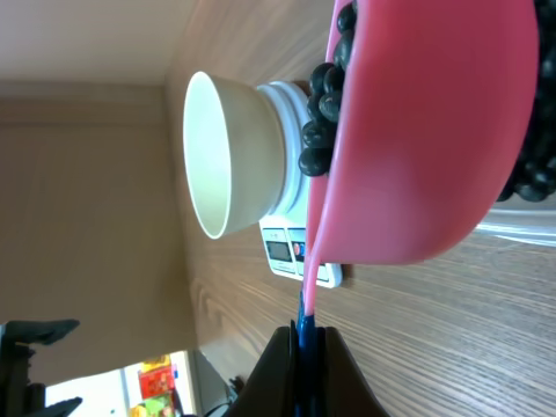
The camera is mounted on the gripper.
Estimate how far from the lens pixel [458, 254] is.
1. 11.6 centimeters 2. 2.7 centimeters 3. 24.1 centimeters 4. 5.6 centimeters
3. 24.1 centimeters
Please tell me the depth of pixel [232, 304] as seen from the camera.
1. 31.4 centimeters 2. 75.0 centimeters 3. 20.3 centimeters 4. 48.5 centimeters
2. 75.0 centimeters
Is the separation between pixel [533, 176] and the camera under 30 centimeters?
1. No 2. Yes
2. Yes
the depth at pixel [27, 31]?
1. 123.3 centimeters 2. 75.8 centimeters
2. 75.8 centimeters
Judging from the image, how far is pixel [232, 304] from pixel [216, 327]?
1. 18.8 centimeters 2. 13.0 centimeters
1. 18.8 centimeters
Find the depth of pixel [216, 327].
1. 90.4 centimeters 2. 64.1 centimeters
1. 90.4 centimeters
